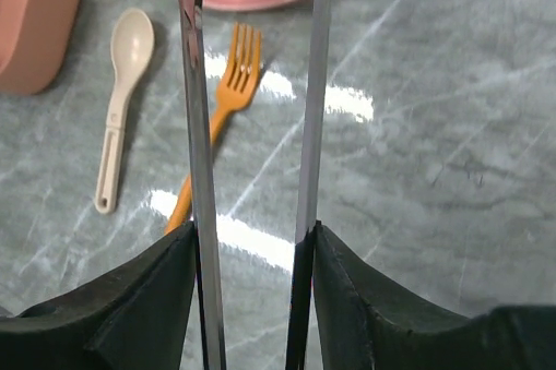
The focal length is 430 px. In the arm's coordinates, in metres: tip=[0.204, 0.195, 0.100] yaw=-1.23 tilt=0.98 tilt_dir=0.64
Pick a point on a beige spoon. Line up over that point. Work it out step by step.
Beige spoon: pixel (118, 107)
Spot straight below the gripper: (327, 221)
Offset right in the image ≈ -0.132 m
Offset up in the image ≈ 0.070 m
Image right, in the arm's axes = (cos(yaw), sin(yaw)) = (cos(-1.23), sin(-1.23)) = (0.334, -0.942)
Image up, in the arm's axes = (-sin(yaw), cos(yaw)) = (0.942, 0.334)
Move = offset right × image right + offset up × image up = -0.132 × (0.334, -0.942) + 0.070 × (0.942, 0.334) = (0.022, 0.148) m
Goal = tip + move = (0.204, 0.195) + (0.022, 0.148) = (0.226, 0.343) m
Length of the move = √(0.022² + 0.148²) = 0.150 m
Lined up before the move (within 0.02 m)? 0.150 ≥ 0.02, so no
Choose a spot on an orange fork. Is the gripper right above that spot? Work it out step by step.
Orange fork: pixel (222, 102)
Spot straight below the gripper: (327, 221)
Offset right in the image ≈ -0.061 m
Offset up in the image ≈ 0.069 m
Image right, in the arm's axes = (cos(yaw), sin(yaw)) = (cos(-1.23), sin(-1.23)) = (0.334, -0.942)
Image up, in the arm's axes = (-sin(yaw), cos(yaw)) = (0.942, 0.334)
Move = offset right × image right + offset up × image up = -0.061 × (0.334, -0.942) + 0.069 × (0.942, 0.334) = (0.045, 0.081) m
Goal = tip + move = (0.204, 0.195) + (0.045, 0.081) = (0.249, 0.276) m
Length of the move = √(0.045² + 0.081²) = 0.093 m
Lined up (within 0.02 m)? 0.093 ≥ 0.02, so no
